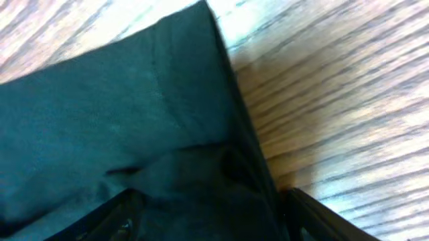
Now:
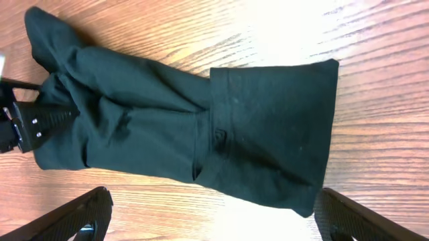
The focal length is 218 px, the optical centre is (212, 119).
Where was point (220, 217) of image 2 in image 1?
out of view
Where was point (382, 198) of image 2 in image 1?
out of view
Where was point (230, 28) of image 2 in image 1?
out of view
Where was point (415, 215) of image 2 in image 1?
out of view
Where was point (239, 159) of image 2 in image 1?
out of view
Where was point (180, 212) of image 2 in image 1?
out of view
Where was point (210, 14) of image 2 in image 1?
out of view
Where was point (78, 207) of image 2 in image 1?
on the gripper
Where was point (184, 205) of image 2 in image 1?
out of view
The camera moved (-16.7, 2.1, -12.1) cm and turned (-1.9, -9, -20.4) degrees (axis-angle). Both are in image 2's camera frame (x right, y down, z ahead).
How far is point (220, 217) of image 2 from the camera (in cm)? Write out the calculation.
Same point in image 1: out of view, so can't triangulate
Estimated depth ≈ 31.2 cm
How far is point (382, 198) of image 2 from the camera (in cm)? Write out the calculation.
Same point in image 1: out of view, so can't triangulate
Estimated depth ≈ 23.4 cm
